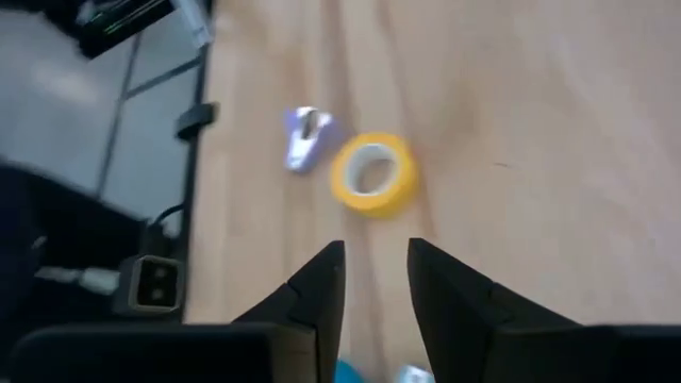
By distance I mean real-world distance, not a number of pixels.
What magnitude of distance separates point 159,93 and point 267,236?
6.787 ft

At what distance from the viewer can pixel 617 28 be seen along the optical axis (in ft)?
0.772

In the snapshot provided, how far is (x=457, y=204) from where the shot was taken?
0.786ft

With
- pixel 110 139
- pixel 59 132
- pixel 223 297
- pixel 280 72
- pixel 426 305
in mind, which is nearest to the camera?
pixel 426 305

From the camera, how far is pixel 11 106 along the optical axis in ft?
9.146

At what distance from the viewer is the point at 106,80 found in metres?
2.343

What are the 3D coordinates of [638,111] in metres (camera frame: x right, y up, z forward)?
(0.185, 0.051, 0.212)

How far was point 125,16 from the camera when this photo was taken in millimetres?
532

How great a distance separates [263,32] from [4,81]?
3.925m

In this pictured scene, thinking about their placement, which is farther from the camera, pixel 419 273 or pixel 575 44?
pixel 575 44

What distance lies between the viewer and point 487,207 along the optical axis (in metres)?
0.230

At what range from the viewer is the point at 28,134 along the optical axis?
2.523 metres

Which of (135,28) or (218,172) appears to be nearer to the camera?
(218,172)

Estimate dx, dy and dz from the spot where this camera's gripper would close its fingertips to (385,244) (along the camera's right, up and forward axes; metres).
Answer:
(0.021, -0.019, 0.143)

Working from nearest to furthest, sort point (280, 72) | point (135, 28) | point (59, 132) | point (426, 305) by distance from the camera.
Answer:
point (426, 305), point (280, 72), point (135, 28), point (59, 132)

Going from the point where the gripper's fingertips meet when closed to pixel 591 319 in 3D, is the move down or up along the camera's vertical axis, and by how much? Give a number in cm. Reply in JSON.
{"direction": "down", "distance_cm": 5.1}

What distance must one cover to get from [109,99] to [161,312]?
8.166 ft

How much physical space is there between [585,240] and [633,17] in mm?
162

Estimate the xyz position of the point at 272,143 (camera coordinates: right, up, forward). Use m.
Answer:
(-0.067, 0.048, 0.334)

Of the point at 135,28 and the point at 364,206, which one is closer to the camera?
the point at 364,206

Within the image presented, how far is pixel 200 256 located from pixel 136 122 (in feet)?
6.667

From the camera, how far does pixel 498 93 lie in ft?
0.838

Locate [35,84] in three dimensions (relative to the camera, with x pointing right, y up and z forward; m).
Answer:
(-2.484, 0.879, 2.761)

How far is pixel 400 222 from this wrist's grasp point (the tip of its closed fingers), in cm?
14.7

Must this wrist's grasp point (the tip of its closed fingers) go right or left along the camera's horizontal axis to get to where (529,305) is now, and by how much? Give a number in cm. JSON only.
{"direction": "right", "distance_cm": 2.4}

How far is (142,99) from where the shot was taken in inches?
80.85

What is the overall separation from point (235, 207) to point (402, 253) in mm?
168
